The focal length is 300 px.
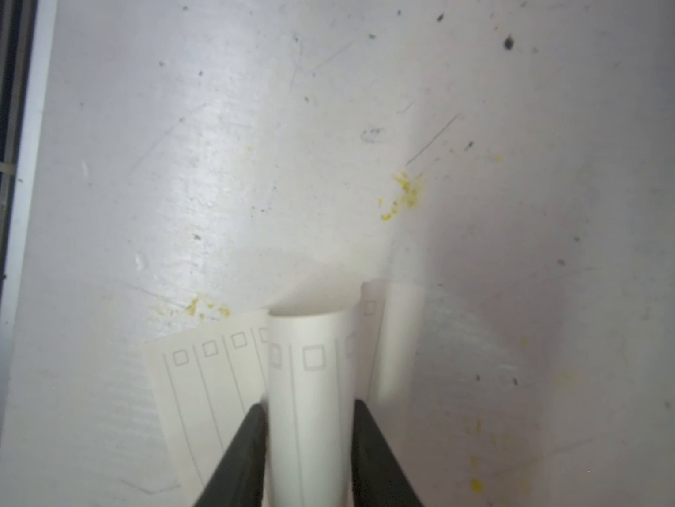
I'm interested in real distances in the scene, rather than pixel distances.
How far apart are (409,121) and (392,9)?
32 mm

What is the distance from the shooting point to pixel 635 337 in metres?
0.106

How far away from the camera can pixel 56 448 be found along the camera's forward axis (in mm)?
97

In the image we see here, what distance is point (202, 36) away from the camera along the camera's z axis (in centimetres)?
8.9

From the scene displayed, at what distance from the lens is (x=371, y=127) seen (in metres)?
0.094

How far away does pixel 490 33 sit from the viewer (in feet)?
0.311

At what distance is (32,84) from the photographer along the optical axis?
0.286 ft

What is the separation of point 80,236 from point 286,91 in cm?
8.2

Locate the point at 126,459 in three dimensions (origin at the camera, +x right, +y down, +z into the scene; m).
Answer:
(-0.074, 0.068, 0.098)

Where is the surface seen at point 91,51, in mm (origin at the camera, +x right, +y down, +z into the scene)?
(-79, -60, 87)

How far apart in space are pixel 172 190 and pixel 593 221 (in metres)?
0.135

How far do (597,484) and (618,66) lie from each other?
126 mm

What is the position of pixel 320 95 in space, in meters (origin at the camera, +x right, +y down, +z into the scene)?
(-0.006, -0.046, 0.093)

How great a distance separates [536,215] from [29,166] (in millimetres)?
166

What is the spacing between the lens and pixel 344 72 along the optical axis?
0.092 m

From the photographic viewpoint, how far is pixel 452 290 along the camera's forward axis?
10.1 centimetres

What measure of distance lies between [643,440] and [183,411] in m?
0.154

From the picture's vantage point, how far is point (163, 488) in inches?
3.94
